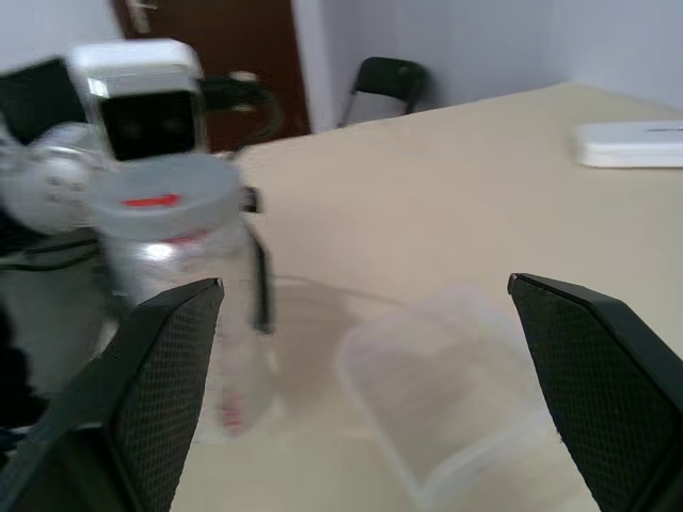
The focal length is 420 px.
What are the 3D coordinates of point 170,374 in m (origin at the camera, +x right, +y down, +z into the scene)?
(-0.027, 0.020, 0.070)

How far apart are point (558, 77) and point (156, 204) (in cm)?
92.3

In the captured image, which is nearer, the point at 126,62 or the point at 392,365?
the point at 126,62

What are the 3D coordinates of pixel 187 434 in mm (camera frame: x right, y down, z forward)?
(-26, 33, 77)

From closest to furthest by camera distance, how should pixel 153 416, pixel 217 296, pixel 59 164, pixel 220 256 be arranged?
pixel 153 416, pixel 217 296, pixel 220 256, pixel 59 164

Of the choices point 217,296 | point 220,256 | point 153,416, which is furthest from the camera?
point 220,256

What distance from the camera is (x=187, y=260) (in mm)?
139

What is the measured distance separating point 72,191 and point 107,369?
240 millimetres

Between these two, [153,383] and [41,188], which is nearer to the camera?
[153,383]

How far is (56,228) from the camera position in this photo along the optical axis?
0.272 m

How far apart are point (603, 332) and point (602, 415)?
0.044ft

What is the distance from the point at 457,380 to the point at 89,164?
26.4 centimetres

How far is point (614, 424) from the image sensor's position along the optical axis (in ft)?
0.212

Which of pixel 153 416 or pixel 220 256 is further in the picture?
pixel 220 256

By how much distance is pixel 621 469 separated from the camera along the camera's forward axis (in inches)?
2.48

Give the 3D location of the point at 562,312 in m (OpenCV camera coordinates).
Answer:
(0.044, 0.011, 0.079)

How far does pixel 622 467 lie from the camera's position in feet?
0.206

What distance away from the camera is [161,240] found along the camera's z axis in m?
0.134

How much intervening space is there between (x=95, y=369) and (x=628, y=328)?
8.3cm

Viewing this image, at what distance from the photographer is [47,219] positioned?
26.6 cm

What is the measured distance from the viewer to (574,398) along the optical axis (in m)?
0.075

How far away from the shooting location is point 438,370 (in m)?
0.274
